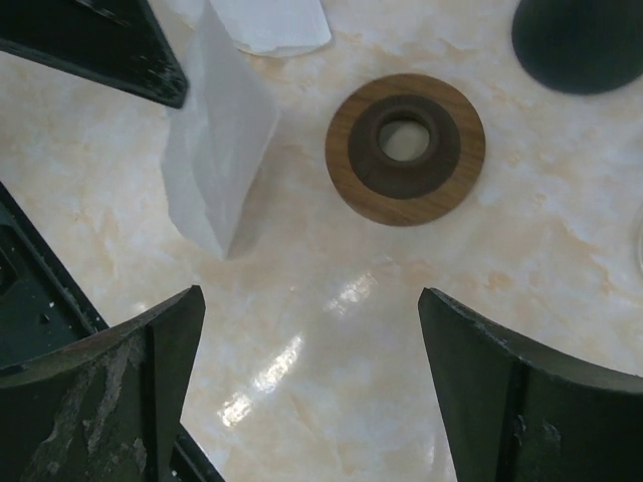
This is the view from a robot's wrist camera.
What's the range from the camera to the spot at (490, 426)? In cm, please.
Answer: around 9.0 cm
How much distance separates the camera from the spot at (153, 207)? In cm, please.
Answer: around 28.3 cm
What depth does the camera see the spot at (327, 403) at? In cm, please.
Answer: around 24.2 cm
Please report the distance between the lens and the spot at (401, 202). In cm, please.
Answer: around 24.2 cm
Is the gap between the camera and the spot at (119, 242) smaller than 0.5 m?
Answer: yep
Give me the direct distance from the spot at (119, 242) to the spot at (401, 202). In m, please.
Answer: around 0.201 m
